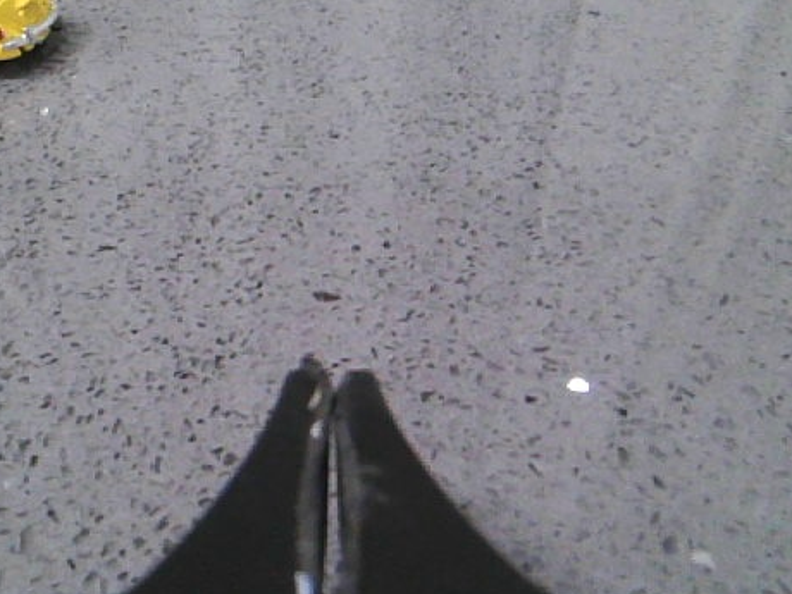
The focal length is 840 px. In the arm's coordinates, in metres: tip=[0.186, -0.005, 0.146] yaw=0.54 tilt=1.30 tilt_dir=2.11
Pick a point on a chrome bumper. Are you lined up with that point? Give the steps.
Chrome bumper: pixel (35, 35)
Going straight down, the gripper lands at: (337, 577)
Gap right in the picture ≈ -0.090 m
Gap up in the picture ≈ 0.173 m
Picture right, in the arm's axes = (cos(yaw), sin(yaw)) = (cos(0.54), sin(0.54)) = (0.858, 0.514)
Picture up, in the arm's axes = (-sin(yaw), cos(yaw)) = (-0.514, 0.858)
Move = gap right · picture right + gap up · picture up = -0.090 · (0.858, 0.514) + 0.173 · (-0.514, 0.858) = (-0.166, 0.102) m
Goal = tip + move = (0.186, -0.005) + (-0.166, 0.102) = (0.020, 0.097) m
Length of the move = √((-0.166)² + 0.102²) = 0.195 m
Lined up (within 0.02 m)? 0.195 ≥ 0.02, so no
